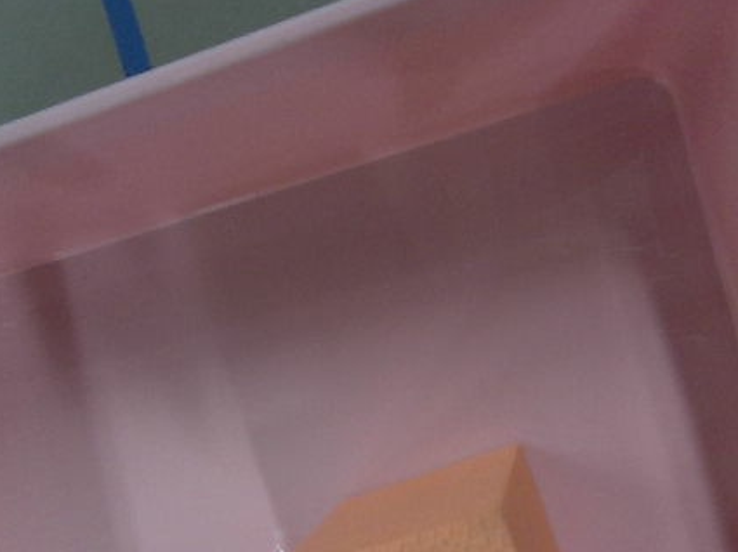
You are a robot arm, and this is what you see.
In this picture, how far from the camera is the spot at (542, 191)?
a. 0.13 m b. 0.24 m
-> b. 0.24 m
Looking at this photo, what's the depth of the spot at (283, 58)?
a. 0.39 m b. 0.25 m c. 0.16 m
-> c. 0.16 m
How long would a straight line from the spot at (28, 172) to the spot at (283, 58) be?
a. 0.15 m b. 0.30 m c. 0.07 m d. 0.04 m
-> c. 0.07 m
What's the range from the camera to the spot at (139, 544)?
a. 0.11 m b. 0.28 m c. 0.07 m d. 0.17 m
-> b. 0.28 m
Depth estimate for the spot at (28, 172), please.
a. 0.09 m b. 0.19 m
-> b. 0.19 m
